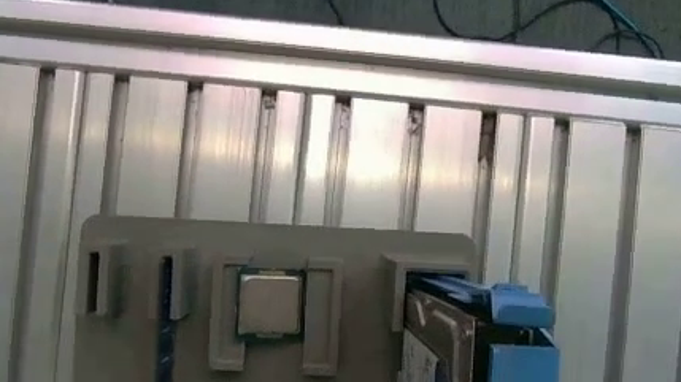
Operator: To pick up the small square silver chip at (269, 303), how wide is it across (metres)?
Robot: around 0.031 m
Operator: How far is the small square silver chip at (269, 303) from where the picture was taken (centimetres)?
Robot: around 31.9 cm
